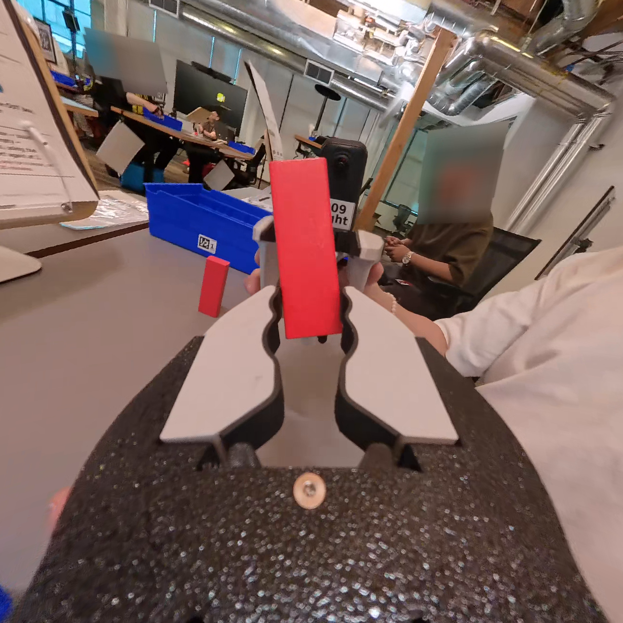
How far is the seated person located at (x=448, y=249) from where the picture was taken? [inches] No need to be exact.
~48 in

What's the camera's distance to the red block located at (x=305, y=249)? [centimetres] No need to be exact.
~13 cm

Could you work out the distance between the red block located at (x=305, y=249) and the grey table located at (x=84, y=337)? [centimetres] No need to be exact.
~30 cm

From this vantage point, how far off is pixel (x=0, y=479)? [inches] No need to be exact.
~7 in

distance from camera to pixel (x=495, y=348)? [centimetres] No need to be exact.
~41 cm

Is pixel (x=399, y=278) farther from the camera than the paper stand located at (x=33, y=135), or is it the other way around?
pixel (x=399, y=278)

